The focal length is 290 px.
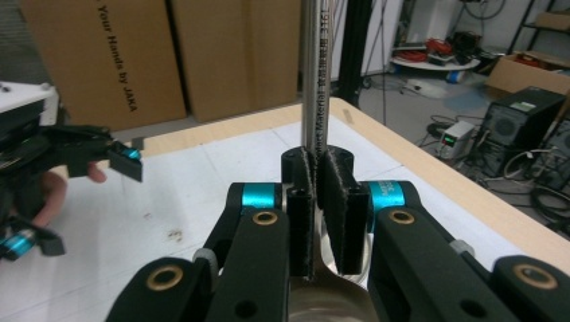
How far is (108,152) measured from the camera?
28.4 centimetres

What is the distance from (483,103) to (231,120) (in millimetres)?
2299

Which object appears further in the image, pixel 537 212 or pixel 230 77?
pixel 230 77

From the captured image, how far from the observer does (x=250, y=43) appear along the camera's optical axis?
5.651 feet

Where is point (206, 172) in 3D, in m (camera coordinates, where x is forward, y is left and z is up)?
(0.424, 0.114, -0.017)

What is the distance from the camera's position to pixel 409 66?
110.01 inches

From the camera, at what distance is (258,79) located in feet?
6.14

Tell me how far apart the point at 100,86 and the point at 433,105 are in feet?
7.18

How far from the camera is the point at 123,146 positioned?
0.29 meters

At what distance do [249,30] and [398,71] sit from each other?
1.69 meters

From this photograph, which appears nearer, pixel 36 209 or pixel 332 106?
pixel 36 209

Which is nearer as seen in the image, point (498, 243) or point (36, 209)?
point (36, 209)

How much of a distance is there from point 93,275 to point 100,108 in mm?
1599

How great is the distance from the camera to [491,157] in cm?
142.1

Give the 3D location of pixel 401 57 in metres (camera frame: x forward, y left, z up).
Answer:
(2.675, -1.072, 0.954)

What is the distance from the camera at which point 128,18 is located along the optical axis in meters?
1.45

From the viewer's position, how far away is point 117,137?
1652 millimetres

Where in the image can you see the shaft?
[312, 74]
